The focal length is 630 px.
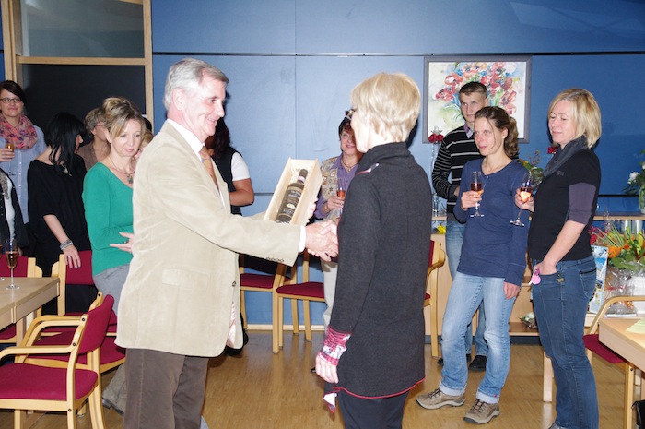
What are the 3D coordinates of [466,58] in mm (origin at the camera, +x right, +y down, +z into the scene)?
(1301, -1405, 5641)

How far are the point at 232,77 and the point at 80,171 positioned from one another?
172cm

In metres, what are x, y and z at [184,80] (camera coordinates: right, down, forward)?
(-0.53, -0.51, 2.39)

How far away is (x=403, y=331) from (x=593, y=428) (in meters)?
1.71

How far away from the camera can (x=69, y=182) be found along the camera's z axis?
454 cm

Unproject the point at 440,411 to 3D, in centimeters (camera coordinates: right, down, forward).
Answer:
(75, 125, 397)

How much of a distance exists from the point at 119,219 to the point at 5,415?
5.10 ft

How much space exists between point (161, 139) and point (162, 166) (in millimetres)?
121

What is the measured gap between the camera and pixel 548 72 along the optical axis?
5637mm

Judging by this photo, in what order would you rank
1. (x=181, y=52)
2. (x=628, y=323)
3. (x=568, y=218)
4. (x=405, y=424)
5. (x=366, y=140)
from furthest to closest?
(x=181, y=52)
(x=405, y=424)
(x=568, y=218)
(x=628, y=323)
(x=366, y=140)

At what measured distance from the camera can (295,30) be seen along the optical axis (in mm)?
5695

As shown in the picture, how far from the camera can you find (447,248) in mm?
4895

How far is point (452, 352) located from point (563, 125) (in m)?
1.55

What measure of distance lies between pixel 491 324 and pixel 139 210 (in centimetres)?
228

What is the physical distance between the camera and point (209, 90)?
2418 mm

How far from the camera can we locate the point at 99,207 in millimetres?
3426

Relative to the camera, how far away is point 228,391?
4324 millimetres

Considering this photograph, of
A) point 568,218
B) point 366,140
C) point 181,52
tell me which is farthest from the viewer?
point 181,52

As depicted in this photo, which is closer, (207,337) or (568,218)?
(207,337)

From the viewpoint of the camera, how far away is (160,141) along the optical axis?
2.37 metres

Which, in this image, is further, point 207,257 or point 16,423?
point 16,423

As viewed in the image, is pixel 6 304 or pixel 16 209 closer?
pixel 6 304

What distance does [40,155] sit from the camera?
15.6 ft
